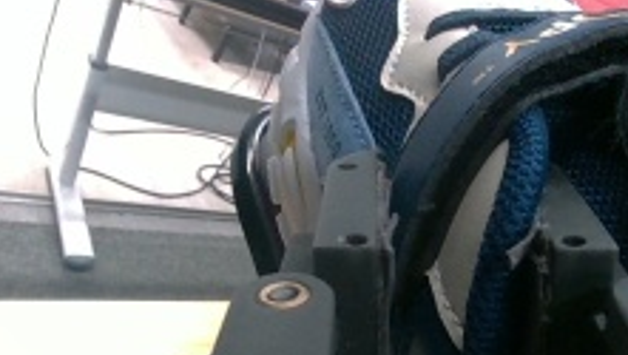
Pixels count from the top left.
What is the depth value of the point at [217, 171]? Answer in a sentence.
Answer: The point at [217, 171] is at a depth of 2318mm.
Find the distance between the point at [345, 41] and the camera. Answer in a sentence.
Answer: The camera depth at the point at [345, 41] is 140mm.
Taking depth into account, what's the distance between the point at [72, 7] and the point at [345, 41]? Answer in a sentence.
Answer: Going straight from the point at [72, 7] to the point at [345, 41] covers 1809mm.
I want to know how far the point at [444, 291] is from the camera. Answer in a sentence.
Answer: Measured from the camera, the point at [444, 291] is 87mm away.
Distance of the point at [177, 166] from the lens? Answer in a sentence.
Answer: The camera's distance to the point at [177, 166] comes out to 2242mm.
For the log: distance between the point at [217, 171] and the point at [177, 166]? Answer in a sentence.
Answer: Taking depth into account, the point at [217, 171] and the point at [177, 166] are 146mm apart.
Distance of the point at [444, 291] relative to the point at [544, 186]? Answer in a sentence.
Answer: The point at [544, 186] and the point at [444, 291] are 21mm apart.
